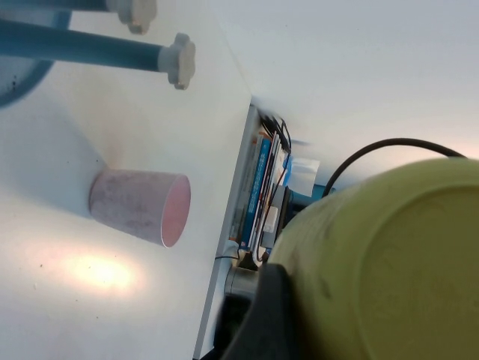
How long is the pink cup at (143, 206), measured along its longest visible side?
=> 108 mm
